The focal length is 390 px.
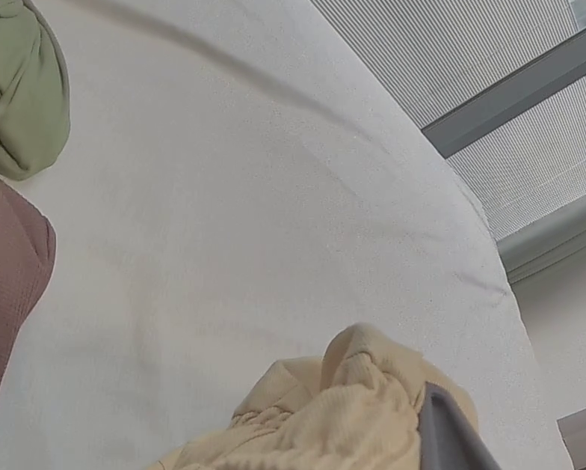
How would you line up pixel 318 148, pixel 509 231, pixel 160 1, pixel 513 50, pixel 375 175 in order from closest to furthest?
pixel 160 1
pixel 318 148
pixel 375 175
pixel 513 50
pixel 509 231

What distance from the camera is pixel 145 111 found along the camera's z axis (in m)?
0.35

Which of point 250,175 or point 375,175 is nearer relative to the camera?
point 250,175

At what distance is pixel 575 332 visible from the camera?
1597 millimetres

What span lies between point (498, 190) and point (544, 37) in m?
0.71

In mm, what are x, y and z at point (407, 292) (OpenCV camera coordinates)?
(176, 92, 589)

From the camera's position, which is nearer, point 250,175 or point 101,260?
point 101,260

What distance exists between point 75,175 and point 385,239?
469 mm

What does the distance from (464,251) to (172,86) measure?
0.85 meters

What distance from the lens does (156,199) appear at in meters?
0.32

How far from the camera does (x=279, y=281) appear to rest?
0.39 meters

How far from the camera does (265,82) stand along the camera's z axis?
1.777 feet

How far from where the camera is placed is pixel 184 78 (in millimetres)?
409

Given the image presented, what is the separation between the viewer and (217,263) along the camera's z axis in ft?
1.13

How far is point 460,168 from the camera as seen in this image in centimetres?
146.9

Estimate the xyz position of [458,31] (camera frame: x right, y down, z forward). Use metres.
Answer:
(0.546, -0.704, 1.133)

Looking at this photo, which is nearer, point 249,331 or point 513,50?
point 249,331

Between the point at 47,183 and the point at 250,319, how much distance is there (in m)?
0.19

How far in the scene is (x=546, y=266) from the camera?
1.74 m

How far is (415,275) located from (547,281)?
64.06 inches

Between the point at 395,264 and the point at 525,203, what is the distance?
1402 millimetres

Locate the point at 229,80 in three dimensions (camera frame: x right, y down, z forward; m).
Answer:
(-0.086, -0.191, 0.474)

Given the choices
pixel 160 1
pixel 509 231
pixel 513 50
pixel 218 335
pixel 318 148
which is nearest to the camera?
pixel 218 335
